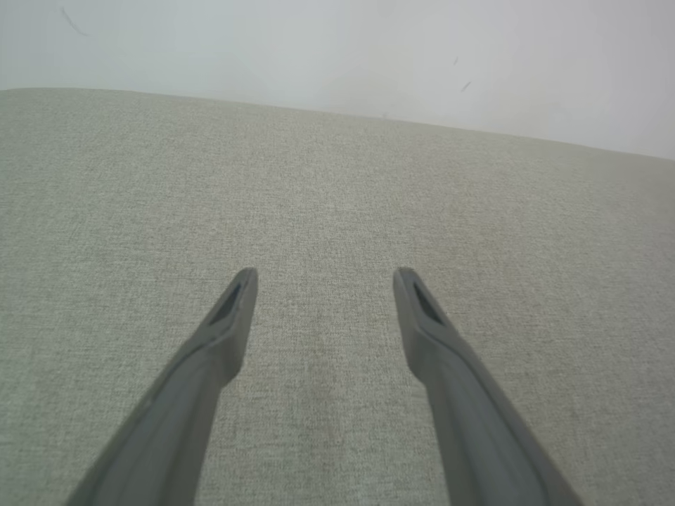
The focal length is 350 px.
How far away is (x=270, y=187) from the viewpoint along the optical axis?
0.248 metres

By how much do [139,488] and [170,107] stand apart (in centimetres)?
35.3

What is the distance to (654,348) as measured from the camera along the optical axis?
21.6 centimetres

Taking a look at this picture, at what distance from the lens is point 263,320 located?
17.7cm

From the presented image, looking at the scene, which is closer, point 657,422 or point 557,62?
point 657,422

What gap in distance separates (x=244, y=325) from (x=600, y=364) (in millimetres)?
212

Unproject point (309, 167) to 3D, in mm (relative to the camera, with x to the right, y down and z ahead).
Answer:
(-24, -69, 275)

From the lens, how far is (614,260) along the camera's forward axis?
26.5 cm

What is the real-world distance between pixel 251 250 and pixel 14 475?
5.58 inches

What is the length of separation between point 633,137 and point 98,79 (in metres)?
0.915

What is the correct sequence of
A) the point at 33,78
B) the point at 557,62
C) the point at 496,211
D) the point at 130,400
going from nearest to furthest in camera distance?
the point at 130,400 → the point at 496,211 → the point at 33,78 → the point at 557,62

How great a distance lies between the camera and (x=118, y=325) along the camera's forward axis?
163 mm

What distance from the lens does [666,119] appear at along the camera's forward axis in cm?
62.4

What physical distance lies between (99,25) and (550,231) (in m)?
0.570

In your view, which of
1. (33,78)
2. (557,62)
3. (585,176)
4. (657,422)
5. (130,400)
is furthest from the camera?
(557,62)

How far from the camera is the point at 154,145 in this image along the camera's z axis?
26.4 centimetres

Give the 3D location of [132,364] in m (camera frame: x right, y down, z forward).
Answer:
(-0.095, 0.052, 0.153)

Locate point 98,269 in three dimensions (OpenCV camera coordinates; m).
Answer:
(-0.132, 0.009, 0.181)

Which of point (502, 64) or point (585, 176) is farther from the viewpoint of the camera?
point (502, 64)

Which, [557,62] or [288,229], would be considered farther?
[557,62]

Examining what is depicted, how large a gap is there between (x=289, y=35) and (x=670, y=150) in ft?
2.485

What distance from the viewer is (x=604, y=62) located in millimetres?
539

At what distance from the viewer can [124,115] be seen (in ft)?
0.971
